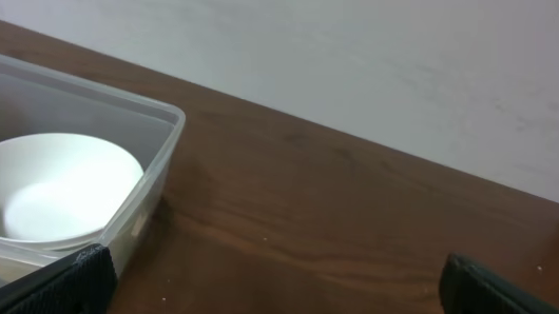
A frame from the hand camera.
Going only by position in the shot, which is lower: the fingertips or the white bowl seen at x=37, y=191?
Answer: the fingertips
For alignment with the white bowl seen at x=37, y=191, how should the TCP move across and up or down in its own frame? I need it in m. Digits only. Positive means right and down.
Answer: [-0.179, 0.063]
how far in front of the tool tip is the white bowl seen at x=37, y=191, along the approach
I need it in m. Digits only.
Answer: 0.149
